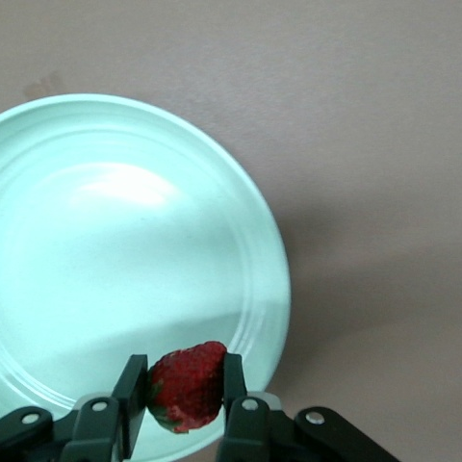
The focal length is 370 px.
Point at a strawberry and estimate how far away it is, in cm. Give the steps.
Position in the image: (186, 386)
Endpoints: (182, 432), (189, 348)
Apparent size = √((189 - 182)² + (432 - 348)²) = 84 px
Physical size ≈ 3.1 cm
Depth = focal length · physical size / apparent size = 370 · 3.1 / 84 = 13.7 cm
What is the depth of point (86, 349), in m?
0.215
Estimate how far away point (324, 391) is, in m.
0.215
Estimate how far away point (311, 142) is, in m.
0.195
